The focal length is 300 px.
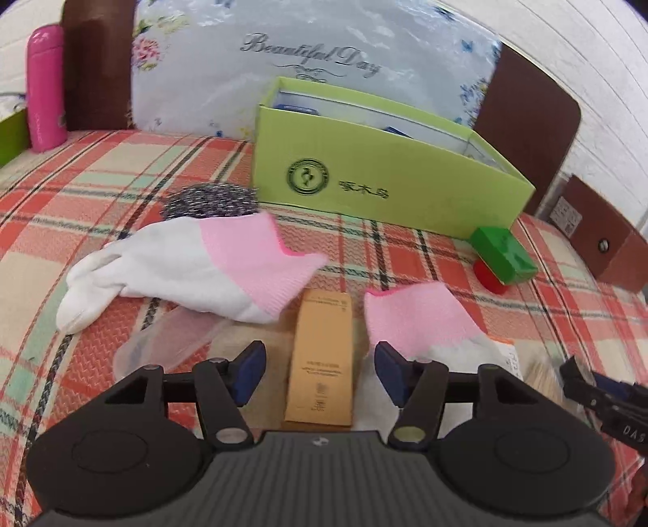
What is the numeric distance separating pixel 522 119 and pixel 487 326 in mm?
347

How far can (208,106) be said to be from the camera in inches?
13.36

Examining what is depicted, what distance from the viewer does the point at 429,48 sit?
0.931 ft

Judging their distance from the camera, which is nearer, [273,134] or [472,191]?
[273,134]

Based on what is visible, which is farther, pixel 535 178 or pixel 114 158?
pixel 535 178

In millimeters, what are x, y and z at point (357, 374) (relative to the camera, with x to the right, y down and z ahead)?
(22, 58, 167)

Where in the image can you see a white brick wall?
[587,61]

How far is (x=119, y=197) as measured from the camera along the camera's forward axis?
224 millimetres

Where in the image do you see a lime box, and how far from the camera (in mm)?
(385, 178), 247 mm

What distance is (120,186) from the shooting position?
0.771 ft

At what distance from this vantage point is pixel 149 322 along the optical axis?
15.8 cm

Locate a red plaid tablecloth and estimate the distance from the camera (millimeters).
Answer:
(405, 260), 252 millimeters

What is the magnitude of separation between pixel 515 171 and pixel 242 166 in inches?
11.97

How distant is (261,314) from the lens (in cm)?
15.7

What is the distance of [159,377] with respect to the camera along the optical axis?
0.082m

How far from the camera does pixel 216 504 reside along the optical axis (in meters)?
0.038

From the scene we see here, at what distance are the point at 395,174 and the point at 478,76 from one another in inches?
9.69

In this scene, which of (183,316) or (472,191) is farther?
(472,191)

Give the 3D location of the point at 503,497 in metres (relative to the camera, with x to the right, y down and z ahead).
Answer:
(0.033, 0.040, 0.036)

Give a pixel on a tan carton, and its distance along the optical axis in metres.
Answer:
[322, 361], 0.148 metres

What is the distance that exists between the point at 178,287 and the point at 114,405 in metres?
0.092
